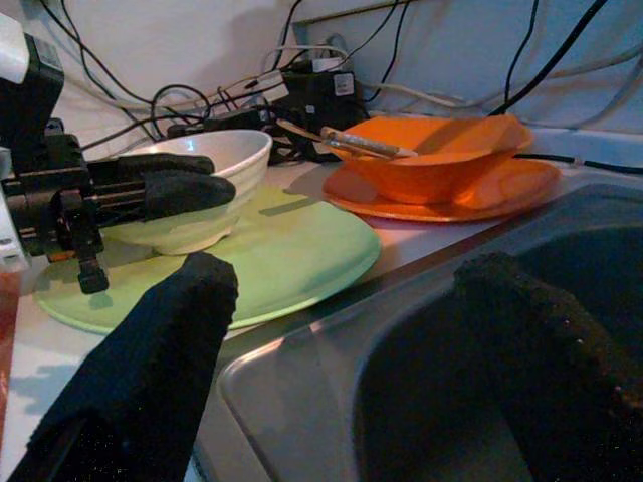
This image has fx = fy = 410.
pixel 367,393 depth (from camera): 20.5 cm
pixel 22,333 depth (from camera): 24.8 cm
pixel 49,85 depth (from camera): 16.7 cm
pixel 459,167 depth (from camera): 32.2 cm
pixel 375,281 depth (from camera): 27.6 cm
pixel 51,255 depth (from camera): 21.5 cm
